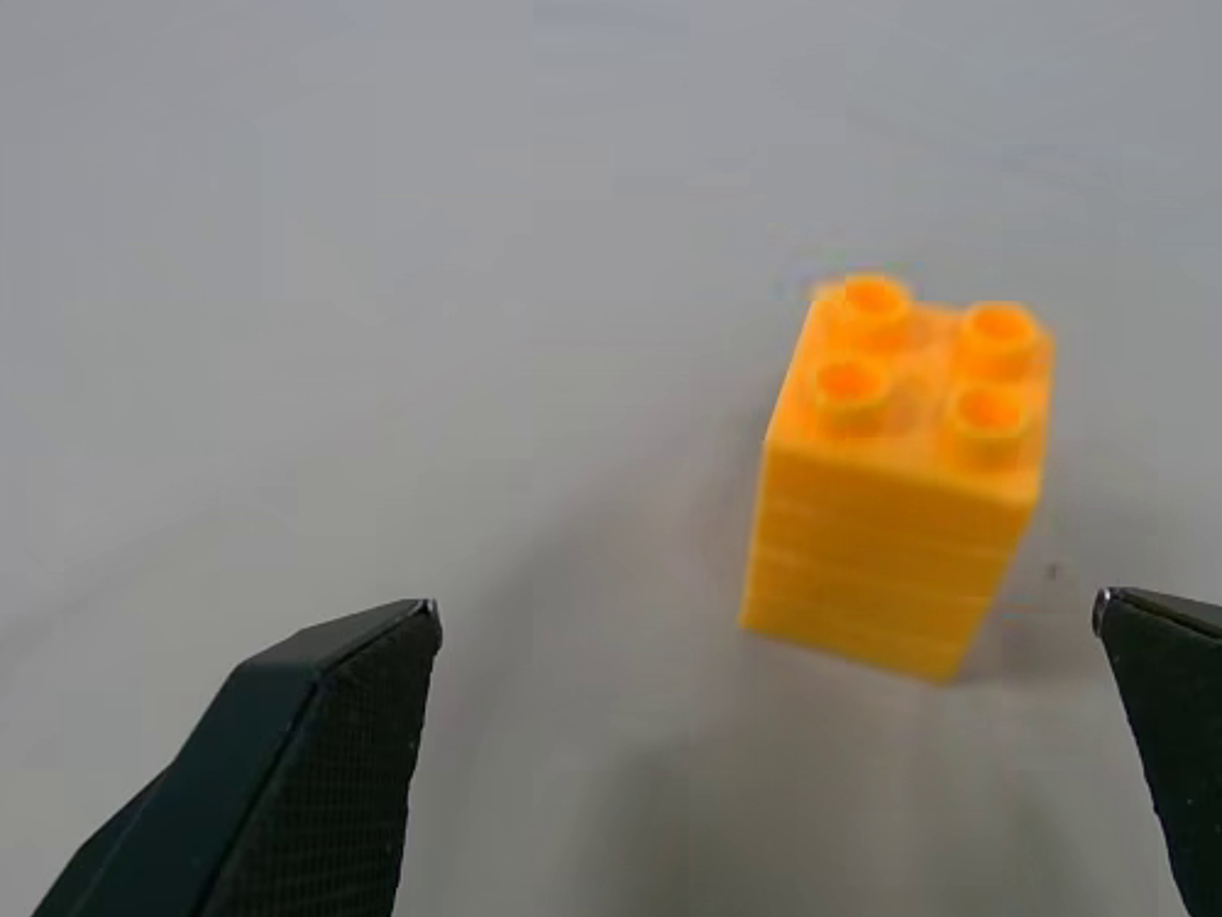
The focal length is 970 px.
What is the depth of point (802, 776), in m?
0.13
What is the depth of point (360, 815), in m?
0.08
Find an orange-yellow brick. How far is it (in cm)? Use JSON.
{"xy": [903, 470], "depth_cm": 11.4}
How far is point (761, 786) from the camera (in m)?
0.13
